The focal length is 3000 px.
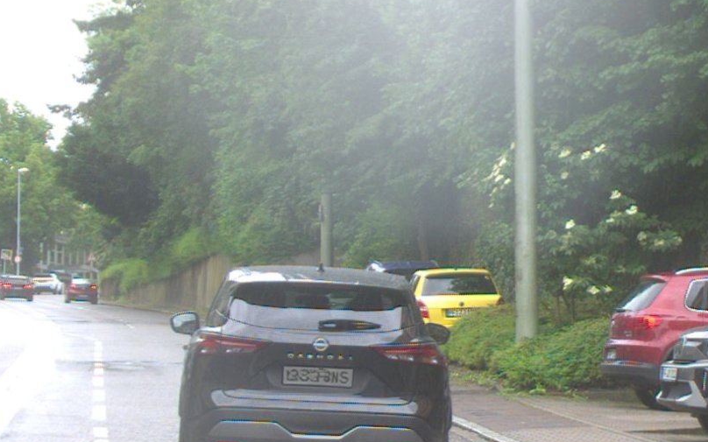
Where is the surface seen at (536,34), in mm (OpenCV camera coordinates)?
(2442, -2481, 40248)

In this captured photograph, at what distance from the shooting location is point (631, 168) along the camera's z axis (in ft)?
128

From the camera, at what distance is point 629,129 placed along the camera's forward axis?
39.1 meters

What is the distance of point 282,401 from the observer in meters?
19.2

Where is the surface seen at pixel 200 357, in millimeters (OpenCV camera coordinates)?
(-982, 865, 19115)

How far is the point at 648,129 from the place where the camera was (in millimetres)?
38905

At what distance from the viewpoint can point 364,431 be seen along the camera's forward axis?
19.1 m

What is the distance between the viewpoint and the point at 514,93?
4072 cm

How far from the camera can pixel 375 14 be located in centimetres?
6952

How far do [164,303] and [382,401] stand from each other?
152cm

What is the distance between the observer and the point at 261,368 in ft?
63.1

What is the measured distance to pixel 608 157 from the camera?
38906 millimetres

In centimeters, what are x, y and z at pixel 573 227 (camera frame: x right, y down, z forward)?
(287, 8, 3942)

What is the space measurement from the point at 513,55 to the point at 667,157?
2814mm
